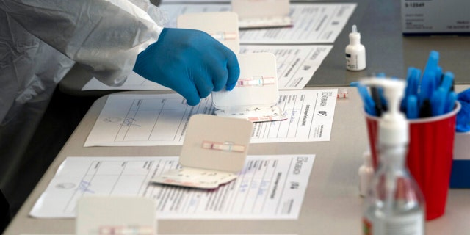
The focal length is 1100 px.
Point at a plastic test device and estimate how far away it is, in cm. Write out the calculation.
Pixel: (210, 152)
Edge pixels: (170, 184), (247, 120)
Size in the image = √((247 - 170)² + (184 - 120)²) = 100 px
True size ≈ 11.1 cm
Depth = focal length · true size / size in the image = 1100 · 11.1 / 100 = 122.1 cm
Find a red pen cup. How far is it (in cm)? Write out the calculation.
Pixel: (427, 155)
Edge pixels: (413, 120), (443, 214)
Size in the image = √((443 - 413)² + (214 - 120)²) = 99 px
True size ≈ 9.6 cm
Depth = focal length · true size / size in the image = 1100 · 9.6 / 99 = 106.7 cm
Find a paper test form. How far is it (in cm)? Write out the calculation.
Pixel: (182, 203)
Edge pixels: (48, 187), (305, 187)
Size in the image = 305 - 48 = 257 px
True size ≈ 28.1 cm
Depth = focal length · true size / size in the image = 1100 · 28.1 / 257 = 120.3 cm
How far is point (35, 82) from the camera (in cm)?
163.7
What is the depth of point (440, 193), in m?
1.098
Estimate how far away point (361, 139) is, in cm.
128.8
